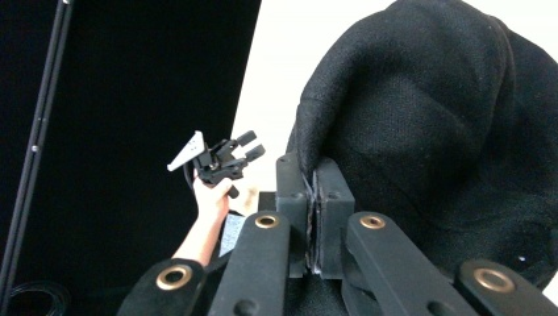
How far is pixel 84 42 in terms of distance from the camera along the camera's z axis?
40.48 inches

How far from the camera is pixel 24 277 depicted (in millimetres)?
1072

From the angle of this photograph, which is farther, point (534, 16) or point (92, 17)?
point (92, 17)

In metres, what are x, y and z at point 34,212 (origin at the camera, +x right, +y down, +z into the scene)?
(-0.894, 0.202, 1.042)

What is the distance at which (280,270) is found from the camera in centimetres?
5.8

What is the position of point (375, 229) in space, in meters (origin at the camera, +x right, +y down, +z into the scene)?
(0.024, 0.018, 0.071)

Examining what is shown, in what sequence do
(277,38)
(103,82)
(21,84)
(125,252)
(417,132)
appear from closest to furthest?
1. (417,132)
2. (277,38)
3. (21,84)
4. (103,82)
5. (125,252)

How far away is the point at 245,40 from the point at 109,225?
105.2cm

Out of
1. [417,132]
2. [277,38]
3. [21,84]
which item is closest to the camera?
[417,132]

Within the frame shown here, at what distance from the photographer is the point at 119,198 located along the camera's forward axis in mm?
1214

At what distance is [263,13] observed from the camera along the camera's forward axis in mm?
747

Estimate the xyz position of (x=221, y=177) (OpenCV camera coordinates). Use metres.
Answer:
(-0.108, 0.037, 0.544)

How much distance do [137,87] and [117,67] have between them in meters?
0.10

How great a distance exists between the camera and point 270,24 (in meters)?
0.72

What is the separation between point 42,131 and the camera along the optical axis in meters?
0.98

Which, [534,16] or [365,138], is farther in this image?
[534,16]

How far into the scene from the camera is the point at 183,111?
4.264 feet

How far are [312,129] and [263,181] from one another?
1.727 feet

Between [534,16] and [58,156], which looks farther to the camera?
[58,156]

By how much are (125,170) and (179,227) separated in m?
0.39

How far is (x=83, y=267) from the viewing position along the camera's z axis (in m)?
1.19

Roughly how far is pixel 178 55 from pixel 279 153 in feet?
2.89

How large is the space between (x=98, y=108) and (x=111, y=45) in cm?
24.5
